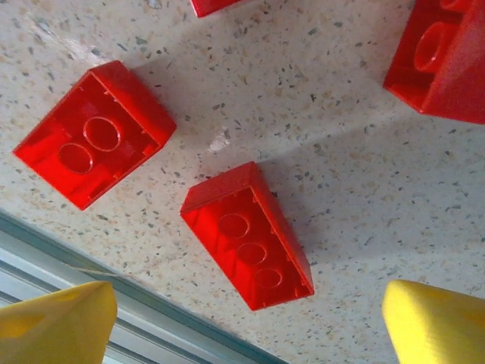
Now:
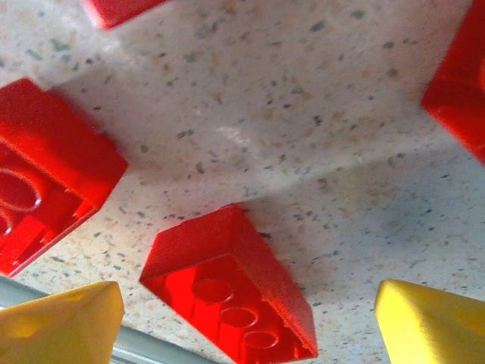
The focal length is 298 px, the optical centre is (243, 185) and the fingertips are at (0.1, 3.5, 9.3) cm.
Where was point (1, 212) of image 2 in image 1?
[88, 152]
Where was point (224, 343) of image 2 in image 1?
[238, 282]
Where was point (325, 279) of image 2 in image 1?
[320, 238]
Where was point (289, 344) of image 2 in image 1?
[291, 284]
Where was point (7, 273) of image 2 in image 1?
[80, 207]
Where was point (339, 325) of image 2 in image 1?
[333, 287]
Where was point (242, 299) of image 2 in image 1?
[256, 235]
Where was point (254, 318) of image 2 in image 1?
[264, 254]
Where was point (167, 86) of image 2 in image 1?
[210, 71]
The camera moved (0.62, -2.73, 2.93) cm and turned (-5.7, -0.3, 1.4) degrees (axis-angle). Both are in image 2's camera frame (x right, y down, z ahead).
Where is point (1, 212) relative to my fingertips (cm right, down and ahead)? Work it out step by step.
In image 1: (88, 152)
Lens distortion: small
Without the rotation = (88, 152) rotated by (5.7, 0.3, -1.4) degrees = (86, 126)
Disparity in y = 126 - 212 = -86 px
Pixels from centre = 126 - 185 = -59 px
Depth = (focal length · move down - pixels from centre · move ahead) / disparity = (298 · (-2.73) - (-59) · 2.93) / (-86) = (-813.54 - (-172.87)) / (-86) = -640.67 / (-86) = 7.4 cm
Right of the camera ≈ -6.2 cm
Down from the camera ≈ 0.7 cm
From the fingertips = (right, down, depth) - fingertips = (-6.2, 0.7, 7.4) - (0.1, 3.5, 9.3) = (-6.3, -2.8, -1.9) cm
Is that point where the fingertips would close? no
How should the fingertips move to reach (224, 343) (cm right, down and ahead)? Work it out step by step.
In image 1: (238, 282)
Lens distortion: small
Without the rotation = (238, 282) rotated by (5.7, 0.3, -1.4) degrees = (242, 250)
Disparity in y = 250 - 343 = -93 px
Pixels from centre = 250 - 185 = 65 px
Depth = (focal length · move down - pixels from centre · move ahead) / disparity = (298 · (-2.73) - 65 · 2.93) / (-93) = (-813.54 - 190.45) / (-93) = -1003.99 / (-93) = 10.8 cm
Right of the camera = (x - centre x) · depth / focal length = (224 - 243) · 10.8 / 298 = -0.7 cm
Down from the camera = (y - centre y) · depth / focal length = (343 - 185) · 10.8 / 298 = 5.7 cm
From the fingertips = (right, down, depth) - fingertips = (-0.7, 5.7, 10.8) - (0.1, 3.5, 9.3) = (-0.8, 2.2, 1.5) cm
Is that point where the fingertips would close? no
